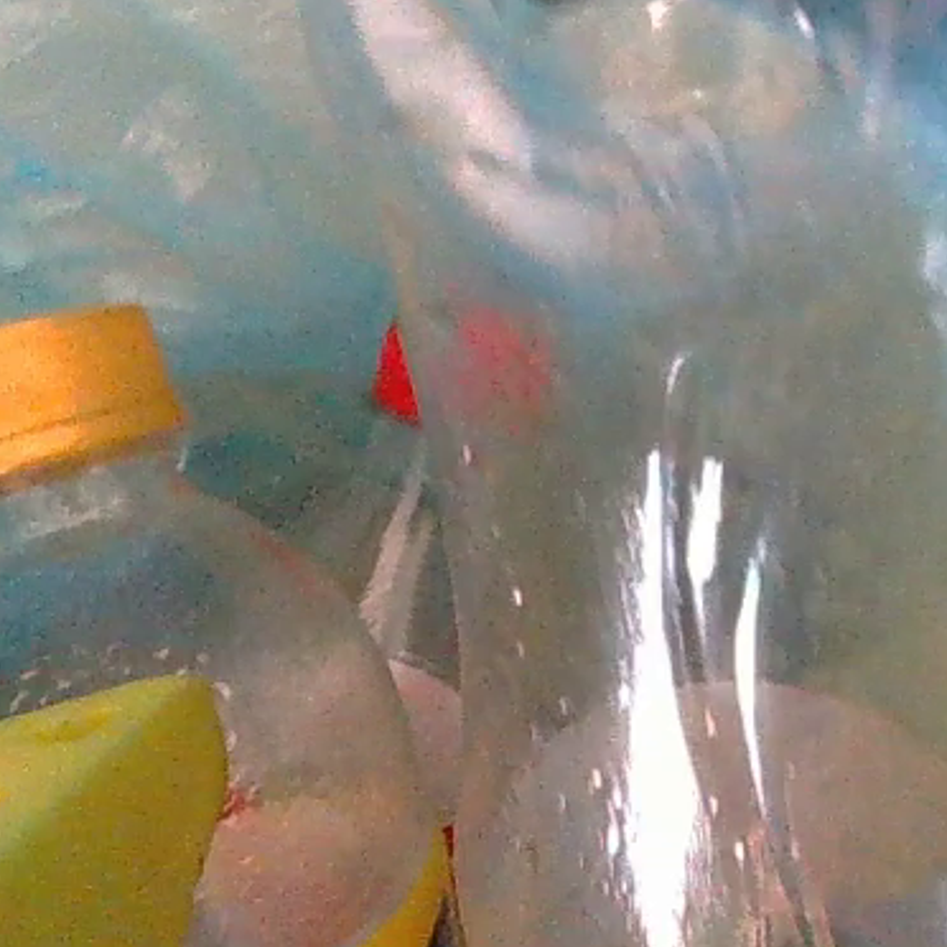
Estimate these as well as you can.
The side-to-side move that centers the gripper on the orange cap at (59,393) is 66 mm to the left.
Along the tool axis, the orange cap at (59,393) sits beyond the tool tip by 35 mm.
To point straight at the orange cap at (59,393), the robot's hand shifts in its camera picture up.
